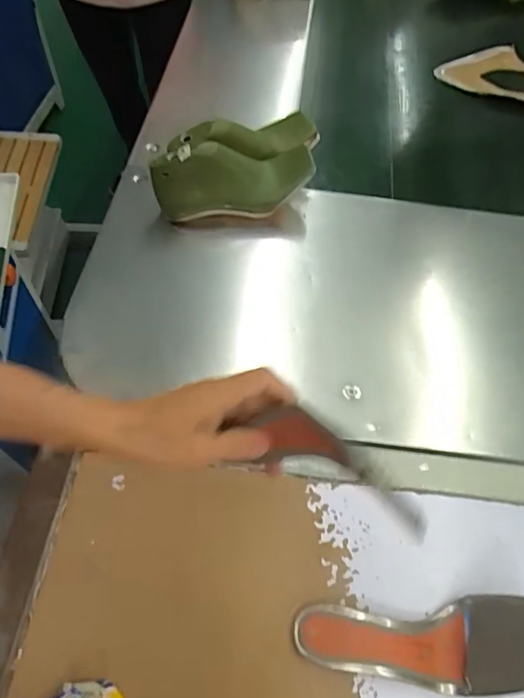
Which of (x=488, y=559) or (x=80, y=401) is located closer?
(x=80, y=401)

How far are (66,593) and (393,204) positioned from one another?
0.642 metres

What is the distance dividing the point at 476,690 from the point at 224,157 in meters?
0.629

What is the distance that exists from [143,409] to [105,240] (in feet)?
1.395

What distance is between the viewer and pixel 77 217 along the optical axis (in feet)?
4.732

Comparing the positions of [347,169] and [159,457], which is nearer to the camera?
[159,457]

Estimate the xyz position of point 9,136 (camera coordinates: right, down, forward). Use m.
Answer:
(-0.608, -0.511, 1.167)

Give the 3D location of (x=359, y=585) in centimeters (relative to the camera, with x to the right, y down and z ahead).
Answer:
(9.2, 22.3, 45.0)

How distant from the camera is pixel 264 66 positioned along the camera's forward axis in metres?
1.093

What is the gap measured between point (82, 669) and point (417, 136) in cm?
98.4

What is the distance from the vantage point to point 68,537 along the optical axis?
46.2 centimetres

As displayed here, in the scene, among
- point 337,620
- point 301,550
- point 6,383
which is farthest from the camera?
point 301,550

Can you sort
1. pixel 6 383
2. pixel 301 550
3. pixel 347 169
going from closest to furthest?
pixel 6 383, pixel 301 550, pixel 347 169

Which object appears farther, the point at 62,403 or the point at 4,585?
the point at 4,585

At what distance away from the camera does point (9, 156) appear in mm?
1195

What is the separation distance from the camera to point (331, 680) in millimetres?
411

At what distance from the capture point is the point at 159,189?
643mm

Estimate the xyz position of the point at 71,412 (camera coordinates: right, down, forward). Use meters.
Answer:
(-0.131, 0.044, 0.331)

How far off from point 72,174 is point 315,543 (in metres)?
1.274

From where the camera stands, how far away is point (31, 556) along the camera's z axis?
442 millimetres

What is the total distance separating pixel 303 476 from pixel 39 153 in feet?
3.588

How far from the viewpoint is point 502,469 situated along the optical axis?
20.44 inches

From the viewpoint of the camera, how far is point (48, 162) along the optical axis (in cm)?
120.3
